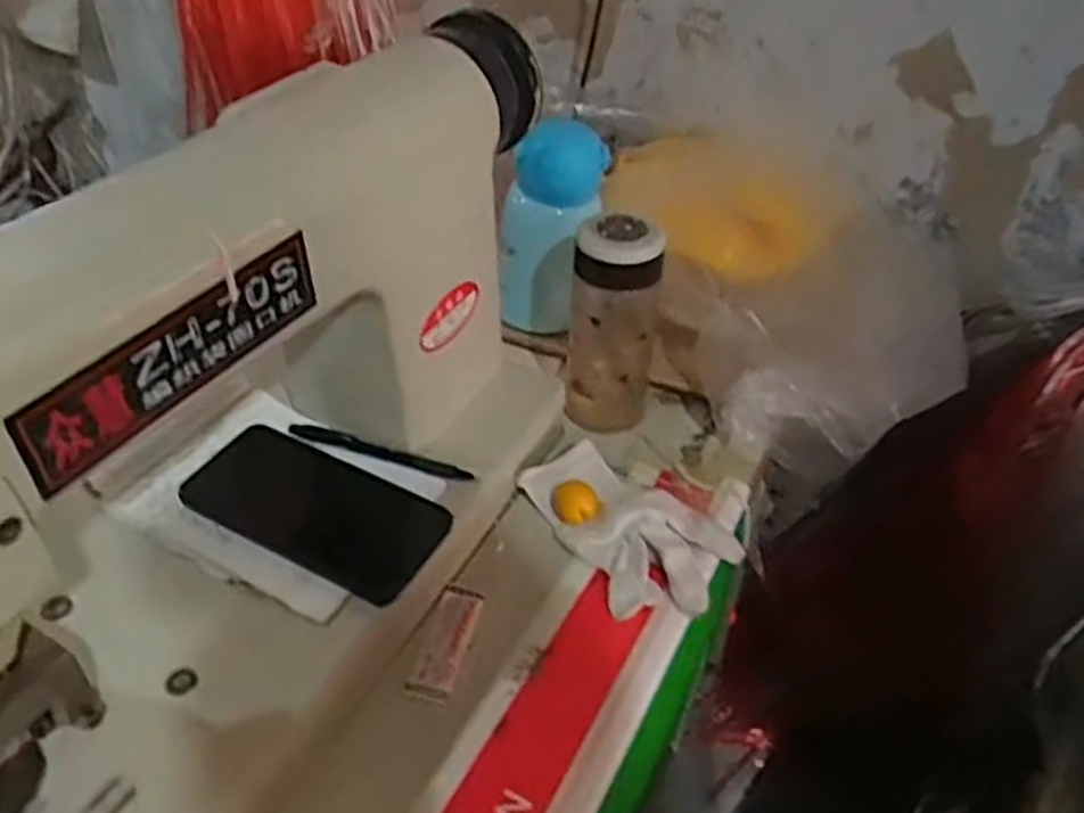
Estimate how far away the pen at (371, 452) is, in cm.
60.7
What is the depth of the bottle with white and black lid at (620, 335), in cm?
68.2
